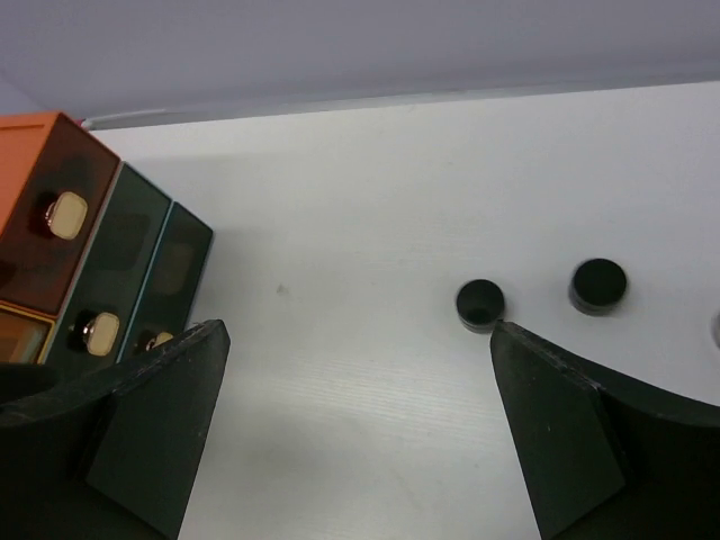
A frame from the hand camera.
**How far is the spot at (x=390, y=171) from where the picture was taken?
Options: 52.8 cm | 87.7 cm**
52.8 cm

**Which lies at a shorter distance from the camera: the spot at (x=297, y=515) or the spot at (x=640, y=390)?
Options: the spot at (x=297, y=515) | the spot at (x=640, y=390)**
the spot at (x=640, y=390)

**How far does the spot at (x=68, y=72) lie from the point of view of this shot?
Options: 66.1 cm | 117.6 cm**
66.1 cm

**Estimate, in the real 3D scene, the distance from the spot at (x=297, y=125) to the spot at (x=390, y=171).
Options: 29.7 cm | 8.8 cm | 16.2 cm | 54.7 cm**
16.2 cm

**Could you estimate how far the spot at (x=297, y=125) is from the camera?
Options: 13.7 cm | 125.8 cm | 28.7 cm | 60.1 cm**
60.1 cm

